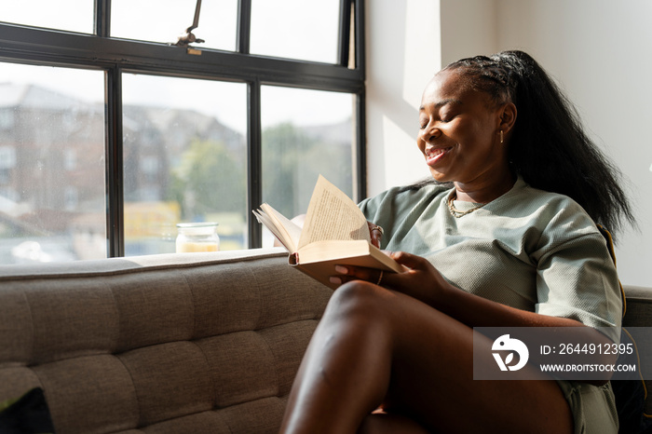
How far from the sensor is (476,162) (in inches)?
60.9

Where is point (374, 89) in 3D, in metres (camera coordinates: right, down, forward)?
(0.22, -0.57, 2.79)

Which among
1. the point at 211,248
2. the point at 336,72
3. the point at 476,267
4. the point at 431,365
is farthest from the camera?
the point at 336,72

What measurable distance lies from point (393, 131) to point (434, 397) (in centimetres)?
178

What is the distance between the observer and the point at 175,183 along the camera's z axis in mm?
2287

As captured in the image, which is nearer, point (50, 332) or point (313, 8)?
point (50, 332)

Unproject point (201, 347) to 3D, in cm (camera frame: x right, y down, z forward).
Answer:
(-27, 29, 136)

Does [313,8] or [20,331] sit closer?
[20,331]

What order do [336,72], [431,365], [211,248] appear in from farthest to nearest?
[336,72] > [211,248] > [431,365]

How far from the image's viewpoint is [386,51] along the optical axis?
2.73 metres

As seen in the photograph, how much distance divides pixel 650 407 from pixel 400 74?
65.8 inches

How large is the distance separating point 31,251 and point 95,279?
0.84 meters

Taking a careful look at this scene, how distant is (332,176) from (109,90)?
1.06 meters

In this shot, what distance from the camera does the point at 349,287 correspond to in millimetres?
1083

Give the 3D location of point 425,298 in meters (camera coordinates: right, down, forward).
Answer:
(0.19, 0.16, 1.19)

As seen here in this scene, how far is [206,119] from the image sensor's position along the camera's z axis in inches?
93.0

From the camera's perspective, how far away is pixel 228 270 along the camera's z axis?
146 centimetres

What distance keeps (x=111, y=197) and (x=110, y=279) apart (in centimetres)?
87

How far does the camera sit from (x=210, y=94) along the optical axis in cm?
236

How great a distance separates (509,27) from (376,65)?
0.60 m

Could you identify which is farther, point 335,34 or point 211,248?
point 335,34

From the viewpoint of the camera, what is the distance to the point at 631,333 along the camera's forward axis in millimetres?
1539

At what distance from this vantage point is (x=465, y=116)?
1.53 m
